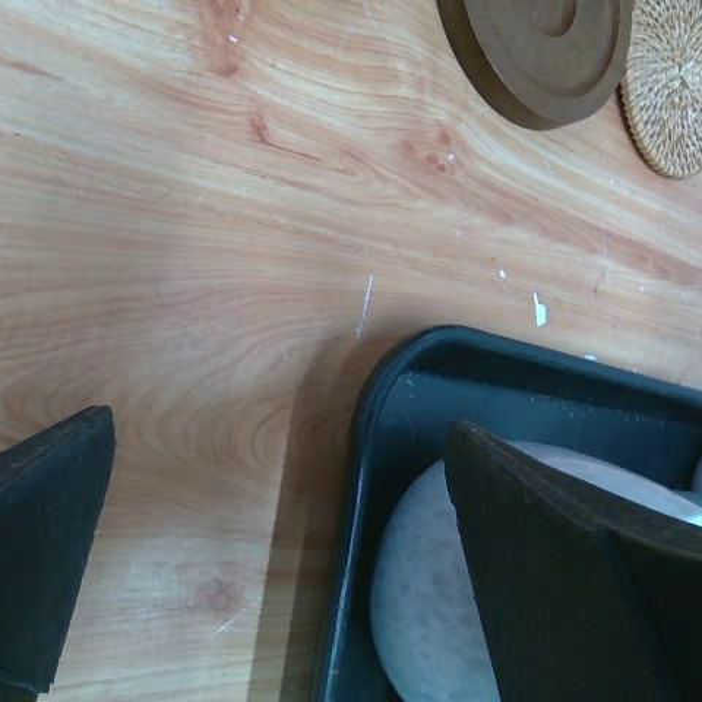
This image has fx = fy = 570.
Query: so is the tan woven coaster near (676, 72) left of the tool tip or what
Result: Nope.
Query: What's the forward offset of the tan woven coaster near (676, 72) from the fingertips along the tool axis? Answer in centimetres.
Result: 20.8
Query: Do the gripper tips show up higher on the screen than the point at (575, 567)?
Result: Yep.
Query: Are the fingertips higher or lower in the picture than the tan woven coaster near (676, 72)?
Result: Lower.
